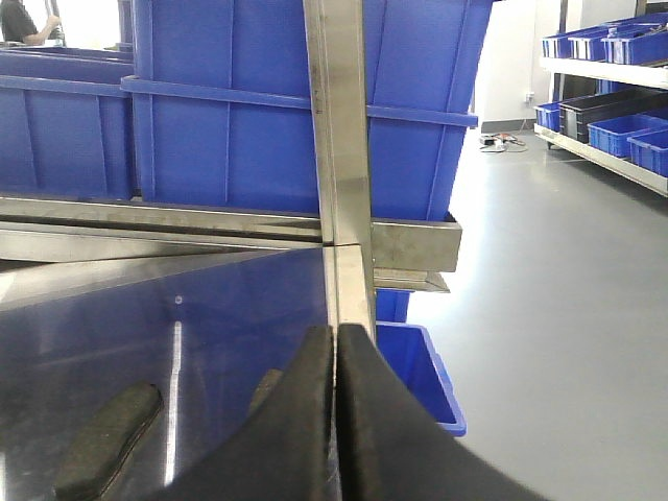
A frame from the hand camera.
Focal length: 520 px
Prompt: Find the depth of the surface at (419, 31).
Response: I'd say 66.8 cm.

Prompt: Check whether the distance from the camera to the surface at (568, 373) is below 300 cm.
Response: yes

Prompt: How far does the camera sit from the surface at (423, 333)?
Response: Around 125.4 cm.

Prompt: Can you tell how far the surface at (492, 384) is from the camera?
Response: Looks like 174.9 cm.

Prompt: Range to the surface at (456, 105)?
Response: About 70.6 cm.

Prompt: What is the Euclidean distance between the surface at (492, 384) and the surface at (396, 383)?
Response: Straight line: 180.1 cm.

